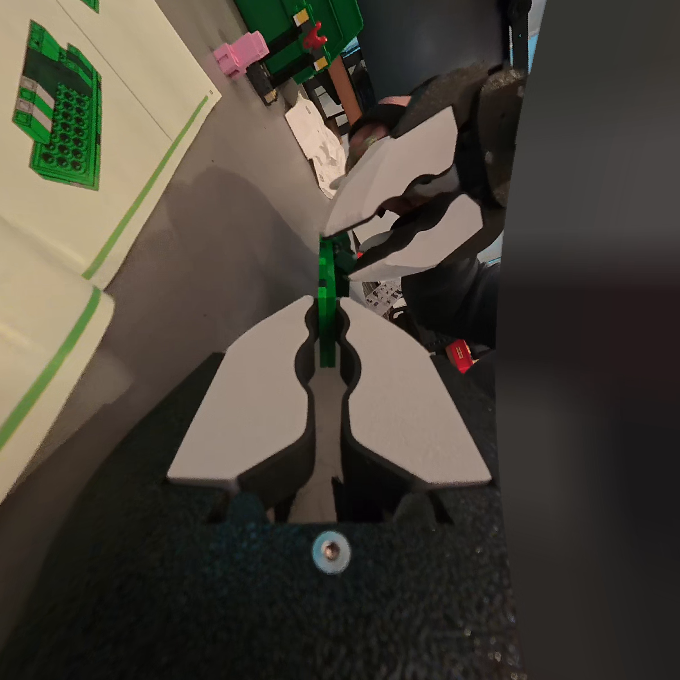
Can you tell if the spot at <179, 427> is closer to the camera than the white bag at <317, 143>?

yes

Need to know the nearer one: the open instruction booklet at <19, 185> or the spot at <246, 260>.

open instruction booklet at <19, 185>

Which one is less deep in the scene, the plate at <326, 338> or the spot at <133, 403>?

spot at <133, 403>

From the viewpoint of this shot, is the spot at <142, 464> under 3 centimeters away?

no

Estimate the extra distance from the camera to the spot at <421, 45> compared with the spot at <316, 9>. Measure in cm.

185.8

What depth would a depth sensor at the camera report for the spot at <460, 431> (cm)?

7.5

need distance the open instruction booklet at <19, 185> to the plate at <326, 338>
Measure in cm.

10.1

